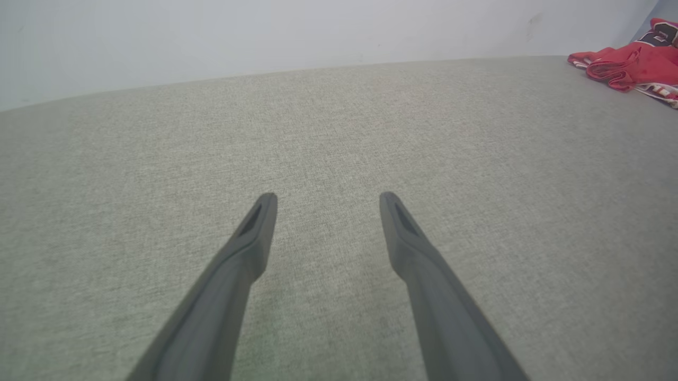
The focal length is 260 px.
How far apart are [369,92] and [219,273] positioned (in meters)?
0.26

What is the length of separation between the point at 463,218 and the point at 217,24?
0.50 meters

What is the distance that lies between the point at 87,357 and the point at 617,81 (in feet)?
1.93

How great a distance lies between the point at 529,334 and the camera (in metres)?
0.13

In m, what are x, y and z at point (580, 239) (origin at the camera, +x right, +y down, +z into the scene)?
(0.157, 0.038, 0.162)

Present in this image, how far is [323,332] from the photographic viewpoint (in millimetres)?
120

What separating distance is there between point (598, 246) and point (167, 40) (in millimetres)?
607

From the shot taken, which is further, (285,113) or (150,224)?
(285,113)

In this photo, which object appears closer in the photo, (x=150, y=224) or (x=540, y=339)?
(x=540, y=339)

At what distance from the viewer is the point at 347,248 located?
150 millimetres

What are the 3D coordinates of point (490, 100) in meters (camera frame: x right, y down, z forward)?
(0.169, -0.090, 0.286)

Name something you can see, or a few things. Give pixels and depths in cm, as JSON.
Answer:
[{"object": "plain pale wall", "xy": [265, 37], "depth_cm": 48.6}]

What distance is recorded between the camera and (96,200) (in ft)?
0.55

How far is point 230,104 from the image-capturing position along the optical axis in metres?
0.27

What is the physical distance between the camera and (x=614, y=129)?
256mm

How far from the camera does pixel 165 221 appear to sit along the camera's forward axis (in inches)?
6.17

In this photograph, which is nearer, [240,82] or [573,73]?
[240,82]

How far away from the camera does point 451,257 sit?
0.491ft
